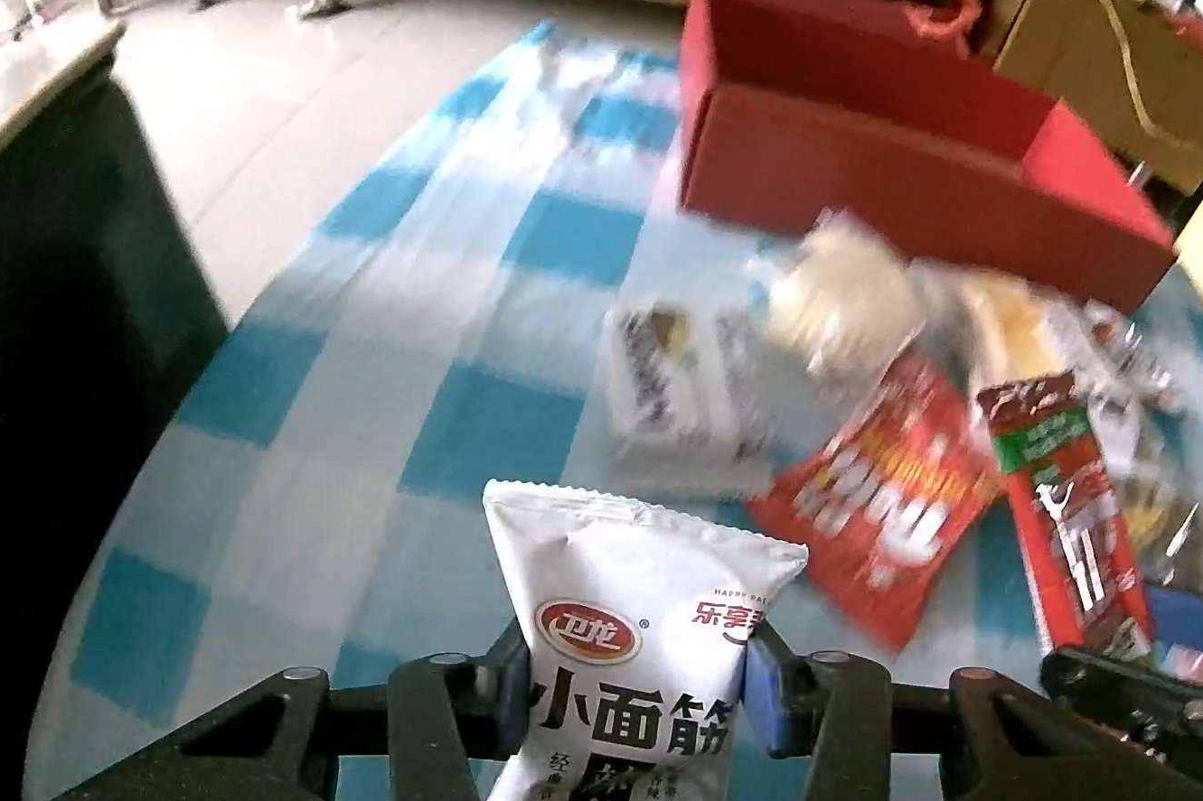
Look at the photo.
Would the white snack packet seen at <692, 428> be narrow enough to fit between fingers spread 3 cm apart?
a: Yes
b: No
b
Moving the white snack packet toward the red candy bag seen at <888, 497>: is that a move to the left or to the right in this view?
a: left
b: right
b
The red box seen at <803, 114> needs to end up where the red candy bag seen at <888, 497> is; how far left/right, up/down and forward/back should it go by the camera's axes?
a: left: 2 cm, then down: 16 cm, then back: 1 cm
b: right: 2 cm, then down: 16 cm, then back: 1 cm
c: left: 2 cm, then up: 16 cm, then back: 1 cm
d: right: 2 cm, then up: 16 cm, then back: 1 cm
b
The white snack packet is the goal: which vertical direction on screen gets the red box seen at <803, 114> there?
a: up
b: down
b
